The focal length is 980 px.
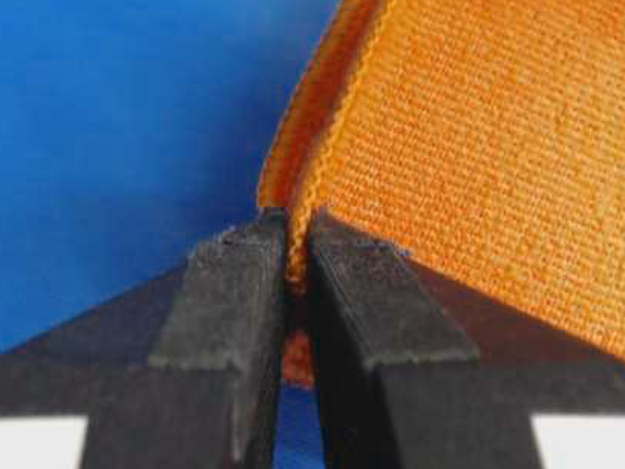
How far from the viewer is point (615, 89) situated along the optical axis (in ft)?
0.602

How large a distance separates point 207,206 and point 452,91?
5.1cm

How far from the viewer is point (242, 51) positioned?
0.194 meters

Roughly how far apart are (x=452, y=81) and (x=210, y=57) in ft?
0.158

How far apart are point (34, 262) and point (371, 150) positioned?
6.7cm

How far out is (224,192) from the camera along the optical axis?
186mm

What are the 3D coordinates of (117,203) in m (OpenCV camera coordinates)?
(-0.037, -0.006, 0.185)

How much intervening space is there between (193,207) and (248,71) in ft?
0.099

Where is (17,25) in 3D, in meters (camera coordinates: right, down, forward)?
(-0.061, -0.043, 0.198)

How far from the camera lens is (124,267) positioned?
0.596ft

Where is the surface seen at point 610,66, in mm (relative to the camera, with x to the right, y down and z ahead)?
(55, -31, 184)

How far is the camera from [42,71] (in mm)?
194

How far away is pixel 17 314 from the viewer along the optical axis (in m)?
0.179

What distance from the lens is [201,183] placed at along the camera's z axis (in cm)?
18.6

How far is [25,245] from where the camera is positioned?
18.3 centimetres

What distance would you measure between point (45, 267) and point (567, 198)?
98 mm

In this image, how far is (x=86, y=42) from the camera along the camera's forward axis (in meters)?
0.195
